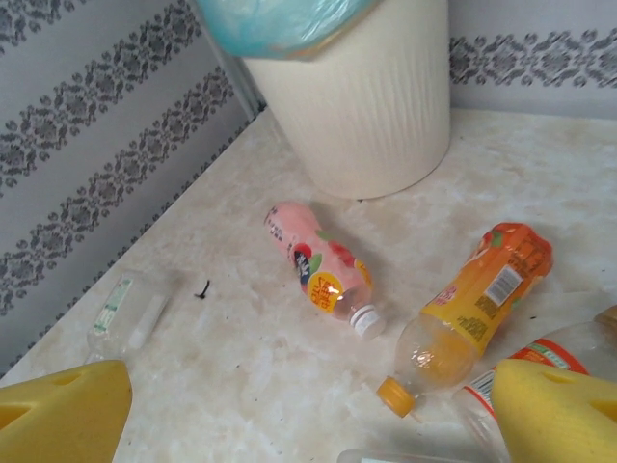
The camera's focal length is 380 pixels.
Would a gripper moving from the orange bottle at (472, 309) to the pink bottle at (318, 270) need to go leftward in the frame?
yes

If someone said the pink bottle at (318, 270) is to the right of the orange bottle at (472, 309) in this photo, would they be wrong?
yes

